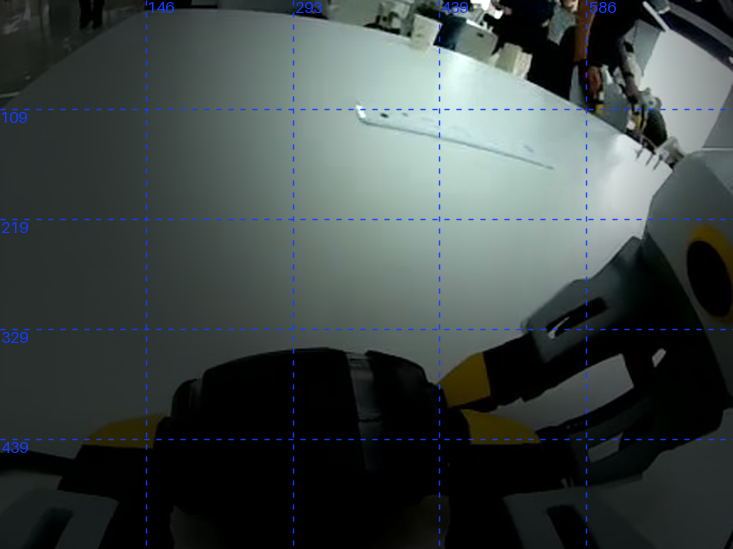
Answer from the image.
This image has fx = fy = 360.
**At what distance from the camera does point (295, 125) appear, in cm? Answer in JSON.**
{"result_cm": 32.9}

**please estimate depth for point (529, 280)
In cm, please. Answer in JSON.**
{"result_cm": 27.3}

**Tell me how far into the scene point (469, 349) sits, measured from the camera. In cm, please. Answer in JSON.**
{"result_cm": 21.2}

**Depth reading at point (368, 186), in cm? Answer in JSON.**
{"result_cm": 29.0}

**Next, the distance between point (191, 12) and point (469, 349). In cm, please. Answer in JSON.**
{"result_cm": 97.9}

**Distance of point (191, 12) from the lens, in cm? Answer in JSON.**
{"result_cm": 64.6}

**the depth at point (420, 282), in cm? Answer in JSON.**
{"result_cm": 23.6}

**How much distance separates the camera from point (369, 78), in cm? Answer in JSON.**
{"result_cm": 49.1}

